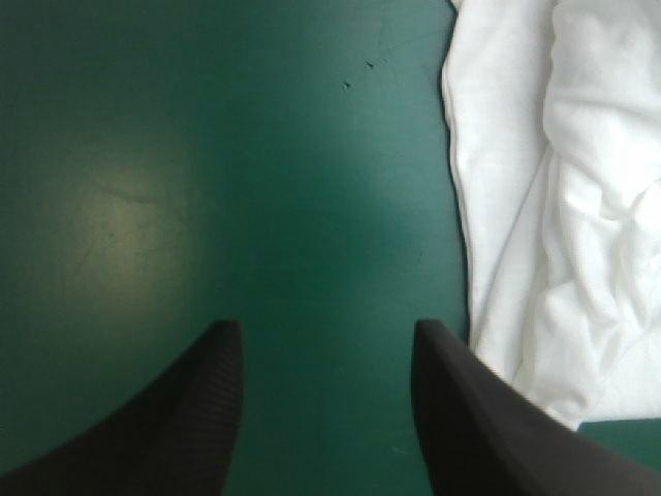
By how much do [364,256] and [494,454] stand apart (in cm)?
17.4

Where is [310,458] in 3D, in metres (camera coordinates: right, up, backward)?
(-0.008, -0.116, -0.253)

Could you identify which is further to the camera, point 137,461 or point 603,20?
point 603,20

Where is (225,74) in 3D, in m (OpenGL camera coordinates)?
(-0.046, 0.067, -0.233)

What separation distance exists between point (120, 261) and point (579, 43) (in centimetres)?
22.8

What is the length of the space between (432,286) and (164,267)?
0.128m

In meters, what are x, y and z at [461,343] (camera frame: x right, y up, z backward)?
(0.027, -0.025, -0.104)

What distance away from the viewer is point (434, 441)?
10.1 cm

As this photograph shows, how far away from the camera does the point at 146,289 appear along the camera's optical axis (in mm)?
245

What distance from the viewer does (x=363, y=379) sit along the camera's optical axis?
0.248 meters

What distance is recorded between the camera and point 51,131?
0.238 m

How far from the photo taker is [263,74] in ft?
0.765

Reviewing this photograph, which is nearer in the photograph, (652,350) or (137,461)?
(137,461)

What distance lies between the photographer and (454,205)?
0.782 feet

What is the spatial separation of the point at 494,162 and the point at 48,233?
0.211 metres

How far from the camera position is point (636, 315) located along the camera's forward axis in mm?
228

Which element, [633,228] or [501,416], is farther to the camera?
[633,228]

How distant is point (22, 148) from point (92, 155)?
1.28 inches

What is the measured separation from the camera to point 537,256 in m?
0.237

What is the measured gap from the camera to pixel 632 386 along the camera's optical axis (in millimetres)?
243

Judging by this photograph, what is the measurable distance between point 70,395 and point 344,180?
0.170 metres
